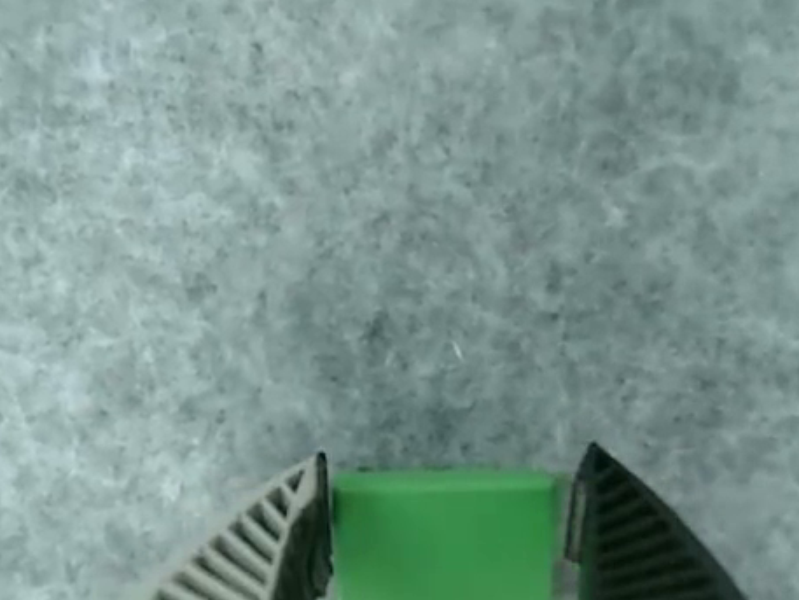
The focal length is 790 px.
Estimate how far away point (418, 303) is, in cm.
13.2
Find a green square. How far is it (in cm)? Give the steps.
Location: (443, 555)
Edges: (336, 586), (549, 586)
Size in the image = 549 − 336 = 213 px
Physical size ≈ 3.4 cm
Depth = focal length × physical size / size in the image = 790 × 3.4 / 213 = 12.6 cm
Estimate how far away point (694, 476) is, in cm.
14.2
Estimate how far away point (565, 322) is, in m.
0.135
